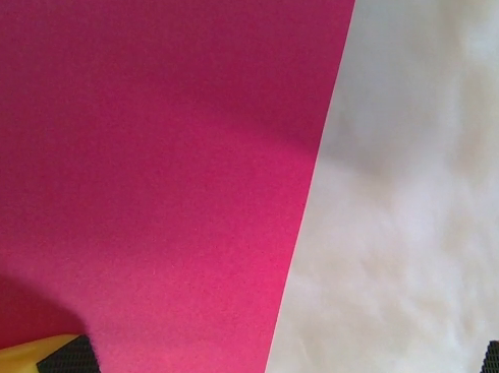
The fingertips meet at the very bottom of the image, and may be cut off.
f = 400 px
Operator here: in the gripper camera, should I jog up or down to aim at the paper @ (137, 168)?
Answer: Direction: up.
sideways move needed to align with the paper @ (137, 168)? A rough figure will do.
Answer: That's 3 centimetres to the left.
